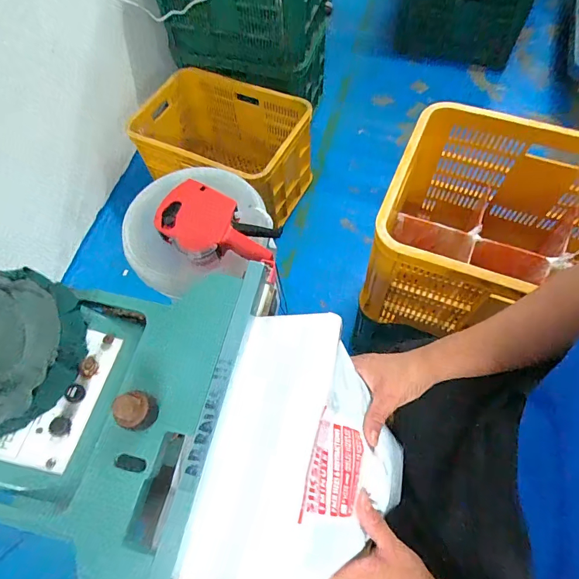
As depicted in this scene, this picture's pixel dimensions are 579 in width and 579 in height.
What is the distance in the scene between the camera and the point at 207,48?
1.320m

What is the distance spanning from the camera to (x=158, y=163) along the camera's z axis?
1.192 metres

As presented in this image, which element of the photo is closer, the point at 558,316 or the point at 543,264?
the point at 558,316

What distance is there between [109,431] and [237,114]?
1226 millimetres

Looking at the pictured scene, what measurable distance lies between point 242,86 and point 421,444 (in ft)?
3.970

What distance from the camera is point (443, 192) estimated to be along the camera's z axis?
90.8cm

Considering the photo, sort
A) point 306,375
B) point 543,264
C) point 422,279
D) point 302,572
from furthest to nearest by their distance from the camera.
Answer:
point 543,264, point 422,279, point 306,375, point 302,572

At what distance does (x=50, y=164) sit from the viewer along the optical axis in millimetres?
1206

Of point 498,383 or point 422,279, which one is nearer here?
point 498,383

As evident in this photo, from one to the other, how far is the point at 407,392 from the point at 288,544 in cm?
19.2

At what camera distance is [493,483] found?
0.395 metres

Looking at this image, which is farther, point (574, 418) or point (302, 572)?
point (302, 572)

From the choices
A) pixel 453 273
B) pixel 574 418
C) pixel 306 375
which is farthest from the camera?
pixel 453 273

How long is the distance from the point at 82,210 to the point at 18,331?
1069 mm

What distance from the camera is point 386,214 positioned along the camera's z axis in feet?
2.108

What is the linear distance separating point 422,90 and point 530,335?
1.544m

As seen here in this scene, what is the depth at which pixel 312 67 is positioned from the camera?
138.0 cm

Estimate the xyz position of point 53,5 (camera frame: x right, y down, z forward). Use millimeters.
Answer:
(-650, -783, 1066)

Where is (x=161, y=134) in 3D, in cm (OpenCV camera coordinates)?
(-45.0, -54.7, 135.6)

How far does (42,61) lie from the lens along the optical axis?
3.623 feet

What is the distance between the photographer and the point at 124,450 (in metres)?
0.336

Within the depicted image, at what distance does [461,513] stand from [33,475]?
0.418 m

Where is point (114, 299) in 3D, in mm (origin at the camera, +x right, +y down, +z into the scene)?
(-184, 11, 403)
